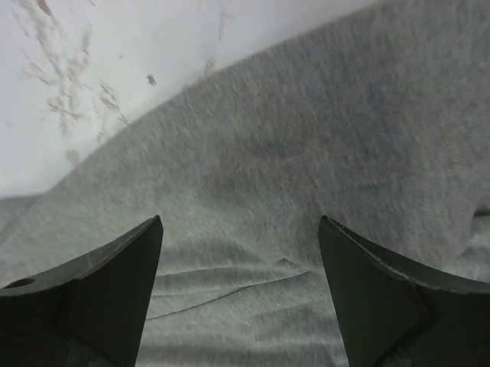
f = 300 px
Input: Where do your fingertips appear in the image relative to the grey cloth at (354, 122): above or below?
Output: Below
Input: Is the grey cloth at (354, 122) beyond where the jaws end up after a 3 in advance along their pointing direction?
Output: No
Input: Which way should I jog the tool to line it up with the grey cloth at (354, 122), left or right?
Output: Right
